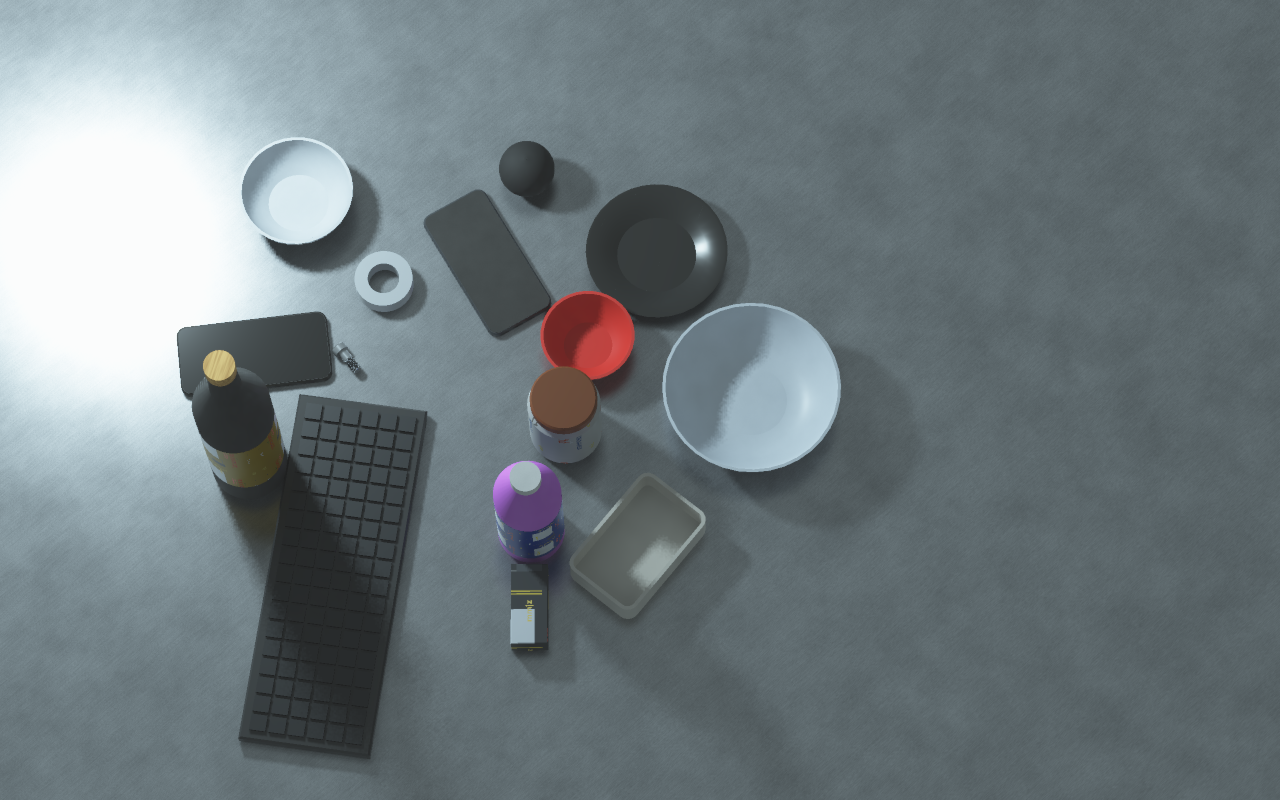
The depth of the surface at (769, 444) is 4.25 metres.
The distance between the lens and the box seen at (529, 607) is 4.17 metres.
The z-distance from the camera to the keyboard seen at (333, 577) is 4.20 metres.
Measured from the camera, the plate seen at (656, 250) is 4.31 metres away.
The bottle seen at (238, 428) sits 4.05 metres from the camera.
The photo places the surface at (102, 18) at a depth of 4.41 metres.
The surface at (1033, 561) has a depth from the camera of 4.21 metres.
